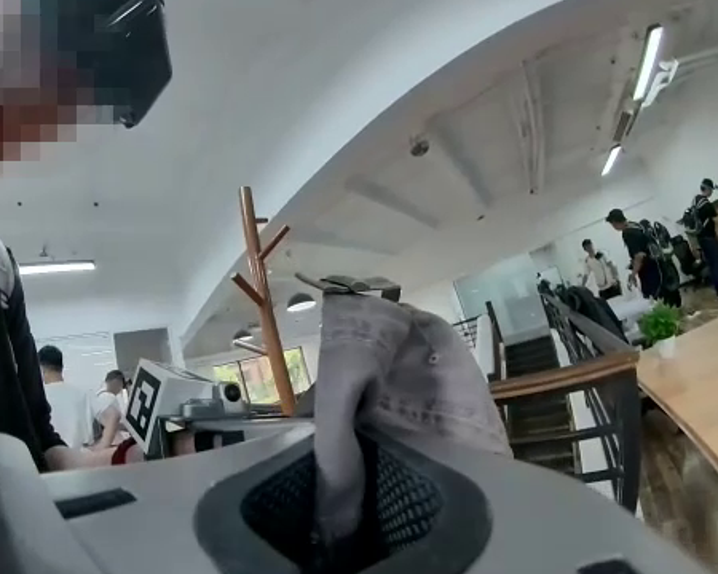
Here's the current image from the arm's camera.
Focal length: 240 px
Prompt: Using depth, how far is the surface at [401, 370] from the surface at [193, 421] (centimetres)?
Response: Best guess: 17.8 centimetres.

Prompt: From where this photo was taken, how far away is the surface at [375, 472] (centimetres)?
Response: It's about 7.8 centimetres away.

Prompt: Straight-line distance, the surface at [375, 472] to the surface at [353, 455] (centimetres)?
Response: It comes to 1.2 centimetres.

Prompt: What's the camera's distance to the surface at [334, 429] (centimetres)?
Response: About 8.3 centimetres.

Prompt: Is the surface at [193, 421] at a shallower depth than the surface at [353, 455]?
Response: no

Prompt: Which is the closer of the two, the surface at [401, 370] or the surface at [323, 480]?
Response: the surface at [323, 480]

